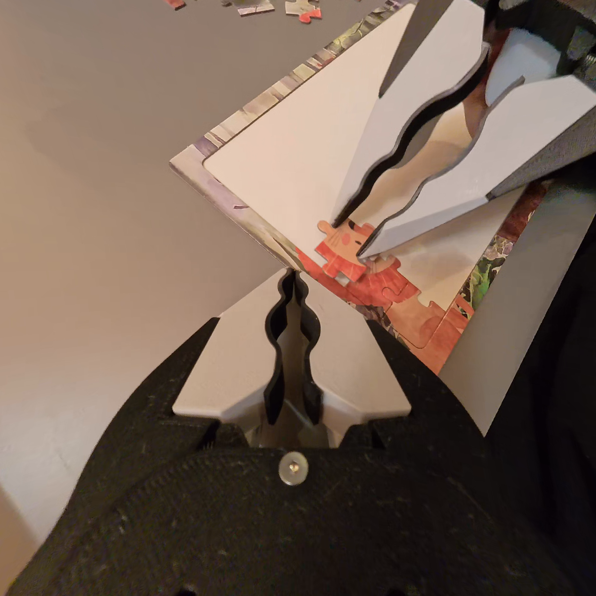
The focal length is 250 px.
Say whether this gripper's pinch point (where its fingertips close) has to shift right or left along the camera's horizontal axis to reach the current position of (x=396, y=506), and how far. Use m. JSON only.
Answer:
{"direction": "right", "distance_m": 0.018}

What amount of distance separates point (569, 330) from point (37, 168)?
0.35 meters

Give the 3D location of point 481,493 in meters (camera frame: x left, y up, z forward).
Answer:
(-0.037, -0.039, 0.050)

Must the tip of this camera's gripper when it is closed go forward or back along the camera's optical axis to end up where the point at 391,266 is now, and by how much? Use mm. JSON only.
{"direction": "forward", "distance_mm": 18}

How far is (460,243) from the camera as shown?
18.4 centimetres

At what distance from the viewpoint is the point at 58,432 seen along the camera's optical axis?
0.396 feet

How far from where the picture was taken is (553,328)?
17.4 centimetres

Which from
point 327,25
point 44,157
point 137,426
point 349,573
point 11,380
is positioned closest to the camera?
point 349,573

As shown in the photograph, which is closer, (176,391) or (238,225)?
(176,391)

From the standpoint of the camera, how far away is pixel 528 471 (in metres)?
0.15

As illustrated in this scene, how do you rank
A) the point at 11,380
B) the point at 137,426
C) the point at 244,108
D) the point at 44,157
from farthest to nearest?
the point at 244,108 > the point at 44,157 > the point at 11,380 > the point at 137,426

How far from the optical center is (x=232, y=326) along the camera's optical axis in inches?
3.66

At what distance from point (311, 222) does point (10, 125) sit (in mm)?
193

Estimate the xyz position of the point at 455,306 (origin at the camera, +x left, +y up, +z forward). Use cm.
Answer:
(-10.8, -0.6, 17.1)

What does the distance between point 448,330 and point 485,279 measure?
0.05 metres

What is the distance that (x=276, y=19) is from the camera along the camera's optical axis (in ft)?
0.68

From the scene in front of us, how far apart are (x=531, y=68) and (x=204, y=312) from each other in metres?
0.19

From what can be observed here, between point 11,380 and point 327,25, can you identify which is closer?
point 11,380

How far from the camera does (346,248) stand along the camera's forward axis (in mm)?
163

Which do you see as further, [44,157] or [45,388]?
[44,157]

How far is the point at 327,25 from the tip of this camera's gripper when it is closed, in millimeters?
231

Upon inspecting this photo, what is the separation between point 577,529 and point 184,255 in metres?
0.26

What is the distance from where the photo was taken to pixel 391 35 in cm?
22.6

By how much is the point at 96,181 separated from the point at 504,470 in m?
0.30

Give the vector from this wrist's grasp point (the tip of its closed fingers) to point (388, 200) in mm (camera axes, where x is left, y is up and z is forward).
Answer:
(-66, 57, 30)

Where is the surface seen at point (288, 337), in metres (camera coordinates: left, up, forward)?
(0.006, -0.024, 0.148)

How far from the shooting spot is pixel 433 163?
0.650ft
